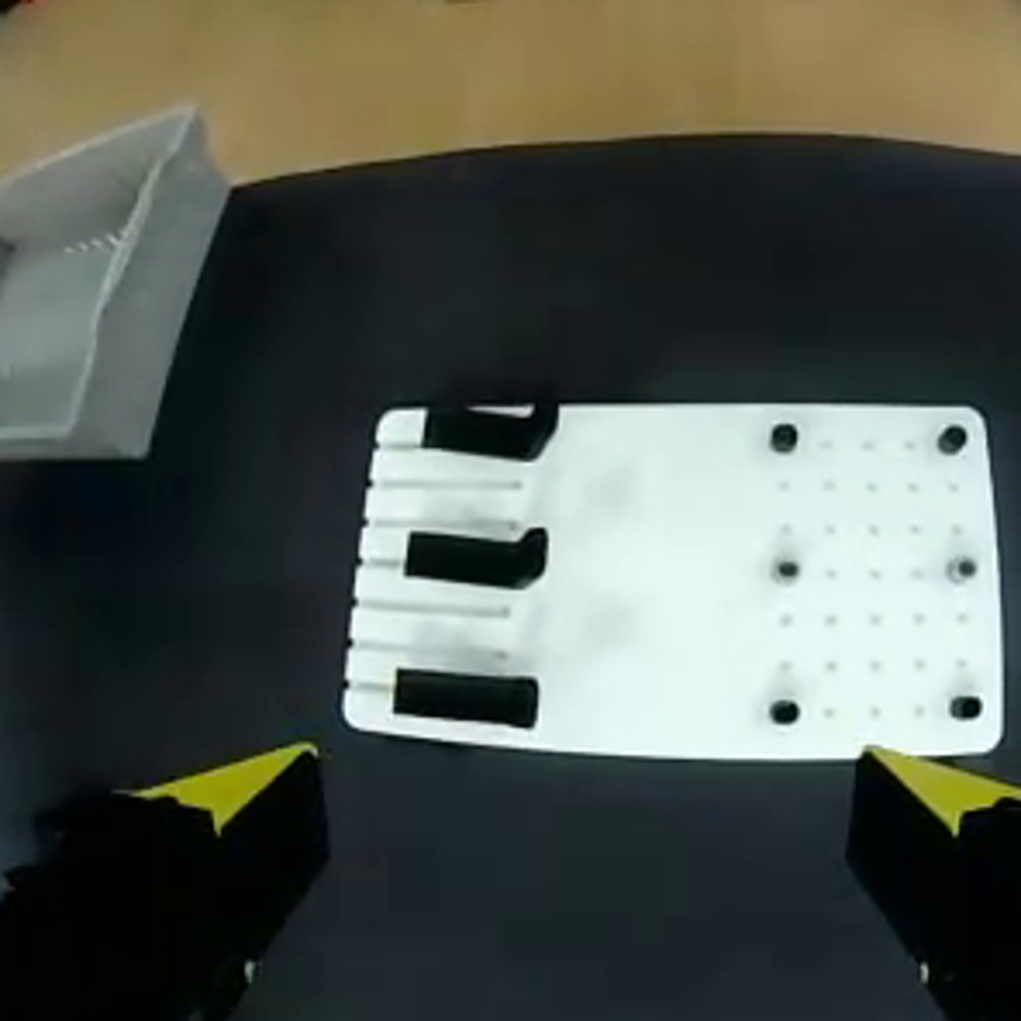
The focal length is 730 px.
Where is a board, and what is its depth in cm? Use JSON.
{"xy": [681, 581], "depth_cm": 31.5}
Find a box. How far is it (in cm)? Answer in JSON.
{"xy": [46, 288], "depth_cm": 46.0}
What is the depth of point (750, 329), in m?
0.351
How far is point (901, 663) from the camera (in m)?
0.292
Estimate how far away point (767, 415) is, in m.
0.332
